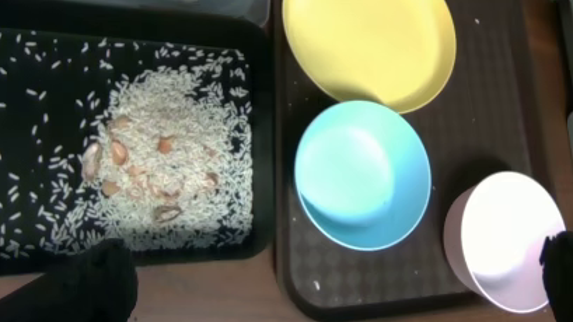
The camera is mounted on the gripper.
Report the depth value at the brown tray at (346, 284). Reply in plain English. -> The brown tray sits about 37.8 centimetres away.
In the end effector's frame, what is the left/right and up/down move toward the brown tray? Reply in plain English. -> About 0.9 centimetres to the right and 23.4 centimetres down.
